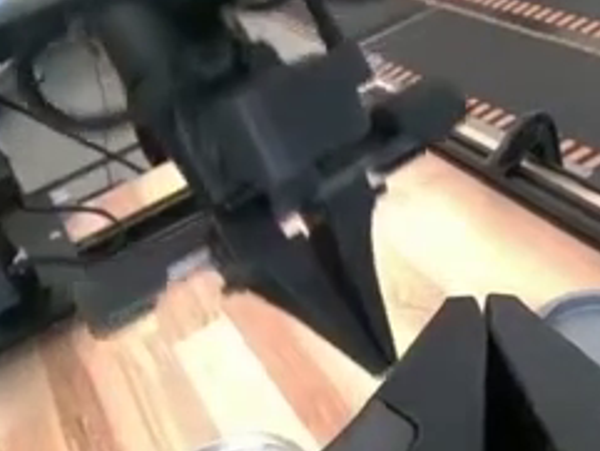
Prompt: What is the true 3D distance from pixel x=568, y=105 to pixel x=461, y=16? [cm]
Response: 100.9 cm.

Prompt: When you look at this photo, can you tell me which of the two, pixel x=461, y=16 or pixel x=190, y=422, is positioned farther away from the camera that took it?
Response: Pixel x=461, y=16.

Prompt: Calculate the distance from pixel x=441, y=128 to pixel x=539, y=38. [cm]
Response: 280.7 cm.

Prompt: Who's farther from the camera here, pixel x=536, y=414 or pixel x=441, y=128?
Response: Pixel x=441, y=128.

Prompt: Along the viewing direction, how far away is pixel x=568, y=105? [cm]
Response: 251.3 cm.

